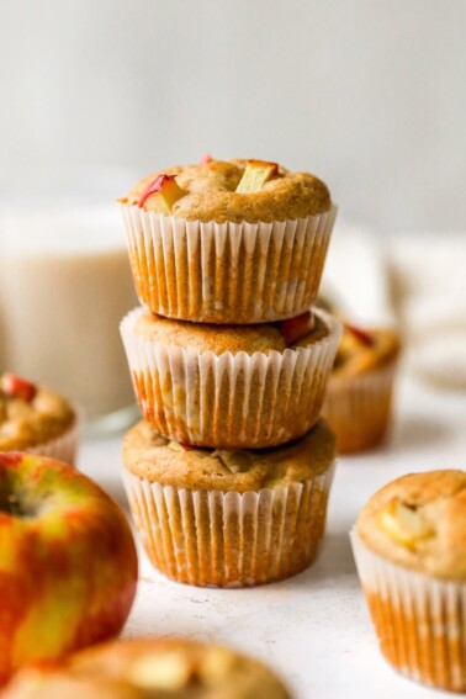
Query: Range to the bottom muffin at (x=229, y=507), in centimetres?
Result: 56.8 cm
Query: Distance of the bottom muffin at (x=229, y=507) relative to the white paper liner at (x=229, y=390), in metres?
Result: 0.039 m
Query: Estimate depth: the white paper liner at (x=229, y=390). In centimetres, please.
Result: 56.3 cm
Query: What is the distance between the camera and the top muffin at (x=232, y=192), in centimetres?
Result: 55.2 cm
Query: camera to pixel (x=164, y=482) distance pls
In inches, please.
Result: 22.4 in
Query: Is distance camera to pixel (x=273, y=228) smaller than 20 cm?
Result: nope
